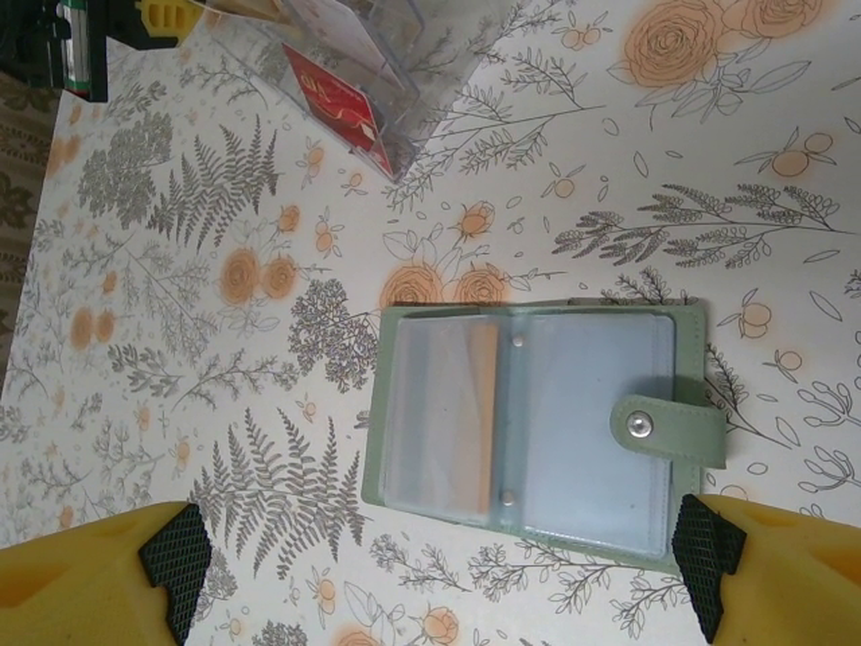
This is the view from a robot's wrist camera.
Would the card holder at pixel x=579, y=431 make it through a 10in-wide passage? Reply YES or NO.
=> YES
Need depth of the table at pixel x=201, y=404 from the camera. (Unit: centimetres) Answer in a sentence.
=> The distance between the lens and the table at pixel x=201, y=404 is 36.7cm.
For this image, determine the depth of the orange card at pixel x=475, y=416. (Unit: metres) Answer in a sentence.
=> The orange card at pixel x=475, y=416 lies at roughly 0.240m from the camera.
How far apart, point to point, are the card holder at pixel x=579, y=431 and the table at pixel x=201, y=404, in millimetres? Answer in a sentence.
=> Between the card holder at pixel x=579, y=431 and the table at pixel x=201, y=404, the distance is 269mm.
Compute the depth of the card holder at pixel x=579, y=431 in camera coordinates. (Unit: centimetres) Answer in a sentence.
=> The card holder at pixel x=579, y=431 lies at roughly 21.9cm from the camera.
